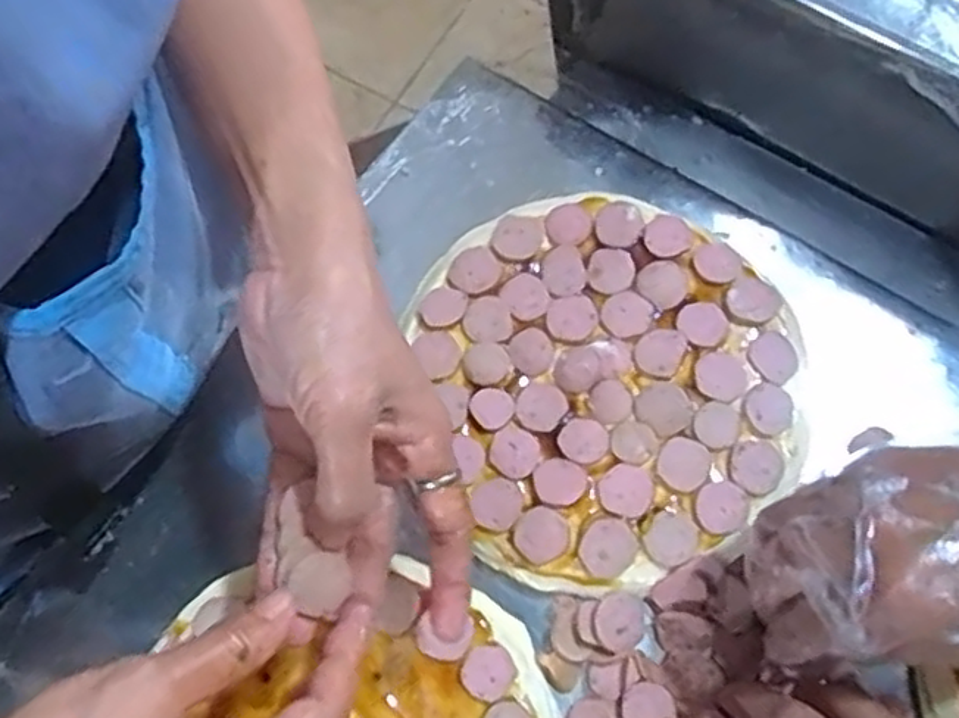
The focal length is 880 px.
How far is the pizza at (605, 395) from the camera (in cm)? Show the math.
Opposite edges: (405, 336), (801, 336)
Real size ≈ 19.5 cm
Apparent size = 801 - 405 = 396 px
Depth = focal length · real size / apparent size = 880 · 19.5 / 396 = 43.3 cm
